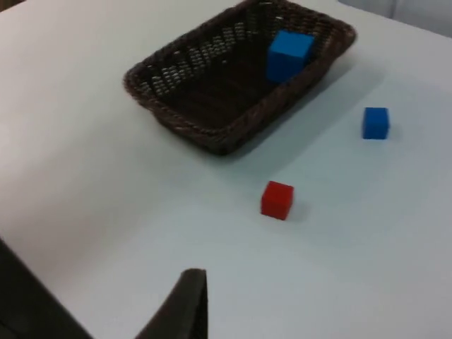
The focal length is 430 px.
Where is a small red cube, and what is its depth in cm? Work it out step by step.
Location: (277, 200)
Edge pixels: (272, 217), (281, 184)
Size in the image = sqrt((281 - 272)^2 + (217 - 184)^2) = 34 px
True size ≈ 3.9 cm
Distance = focal length * true size / size in the image = 430 * 3.9 / 34 = 49.3 cm
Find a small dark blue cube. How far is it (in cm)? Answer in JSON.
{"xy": [374, 122], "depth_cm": 52.8}
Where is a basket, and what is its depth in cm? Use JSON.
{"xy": [177, 123], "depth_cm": 50.0}
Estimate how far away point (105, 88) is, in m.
0.66
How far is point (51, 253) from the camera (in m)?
0.47
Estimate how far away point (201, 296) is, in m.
0.10
